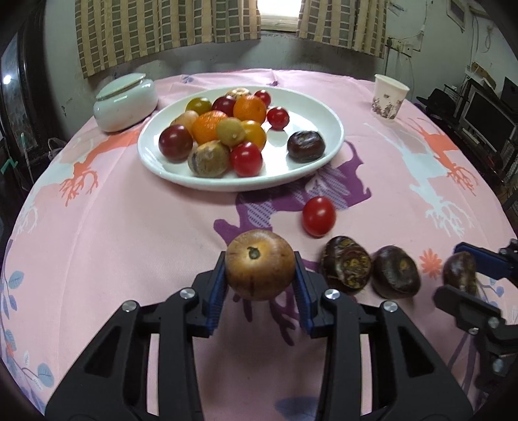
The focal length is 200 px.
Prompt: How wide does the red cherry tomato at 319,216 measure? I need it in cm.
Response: 2.7 centimeters

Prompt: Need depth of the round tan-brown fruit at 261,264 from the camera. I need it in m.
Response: 0.096 meters or so.

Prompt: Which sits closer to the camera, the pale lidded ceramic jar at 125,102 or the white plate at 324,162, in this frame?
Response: That's the white plate.

